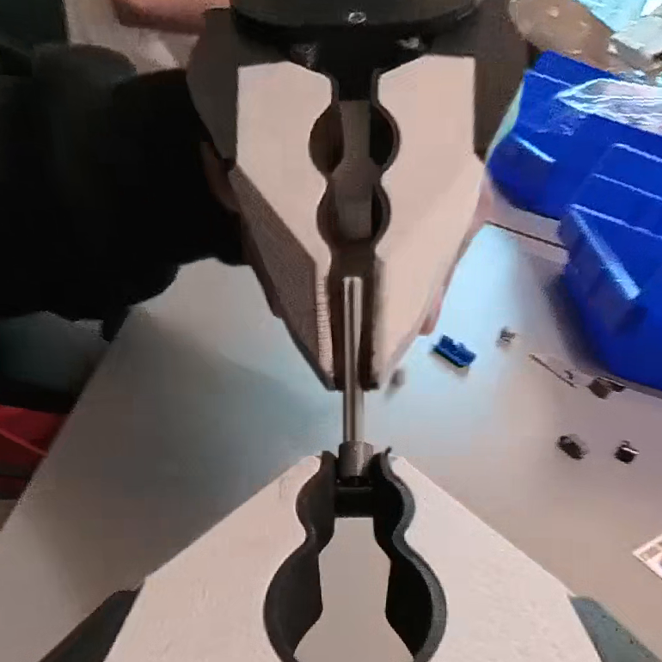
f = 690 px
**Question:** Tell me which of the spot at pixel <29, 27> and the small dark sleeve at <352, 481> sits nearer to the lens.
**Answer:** small dark sleeve at <352, 481>

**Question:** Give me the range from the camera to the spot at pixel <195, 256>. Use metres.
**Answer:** 0.319

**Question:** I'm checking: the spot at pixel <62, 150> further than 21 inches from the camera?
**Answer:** Nope

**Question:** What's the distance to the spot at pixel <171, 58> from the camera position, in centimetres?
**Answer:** 105.9

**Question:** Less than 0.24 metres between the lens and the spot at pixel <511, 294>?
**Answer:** Nope

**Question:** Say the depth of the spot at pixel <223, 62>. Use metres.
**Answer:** 0.215

